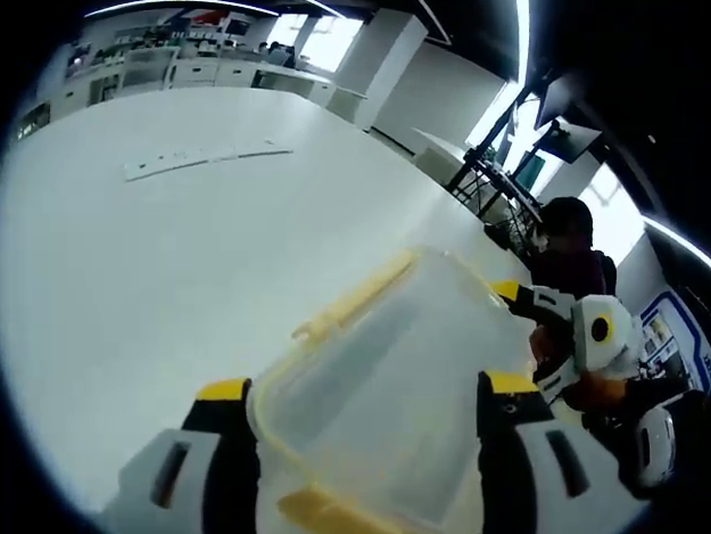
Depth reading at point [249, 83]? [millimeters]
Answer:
1621mm
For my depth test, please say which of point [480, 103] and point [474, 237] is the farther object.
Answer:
Point [480, 103]
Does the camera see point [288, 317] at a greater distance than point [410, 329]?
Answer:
Nope
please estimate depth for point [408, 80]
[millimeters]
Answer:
3730mm
